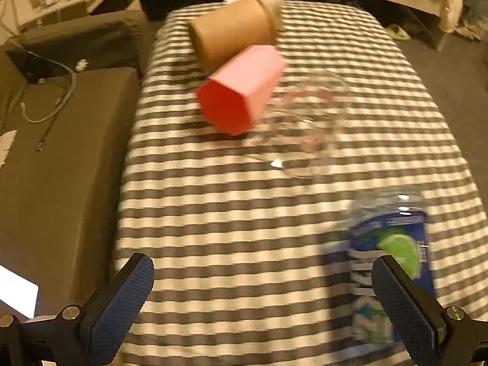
**Question:** Any idea how wide the pink cup located at [242, 88] is?
**Answer:** It's about 0.058 metres across.

**Question:** When you look at this picture and think about how far things are from the camera, which would you say is nearer, the checked tablecloth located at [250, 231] or the brown paper cup located at [233, 28]?
**Answer:** Going with the checked tablecloth.

**Question:** Which is more close to camera, the pink cup located at [242, 88] or the lime label?
**Answer:** It's the lime label.

